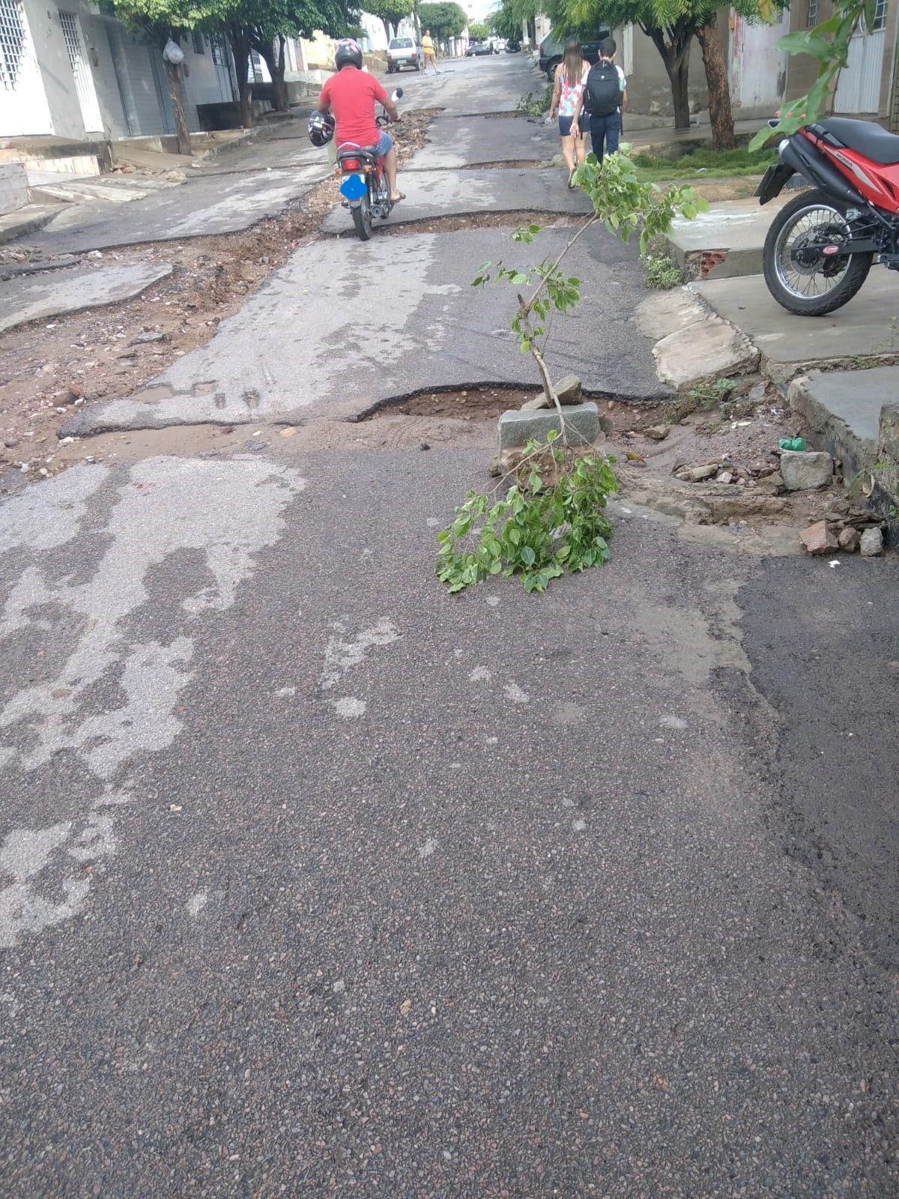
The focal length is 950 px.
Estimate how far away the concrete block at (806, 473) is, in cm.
441.4
